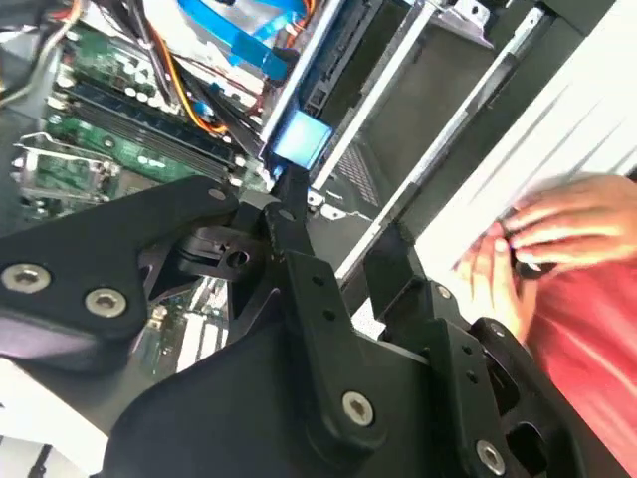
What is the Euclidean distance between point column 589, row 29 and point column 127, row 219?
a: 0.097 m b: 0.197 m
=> b
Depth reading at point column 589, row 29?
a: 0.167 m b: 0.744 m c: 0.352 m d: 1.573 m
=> a
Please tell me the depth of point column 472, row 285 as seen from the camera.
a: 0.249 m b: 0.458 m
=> b
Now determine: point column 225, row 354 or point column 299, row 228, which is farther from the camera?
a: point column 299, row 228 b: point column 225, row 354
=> a
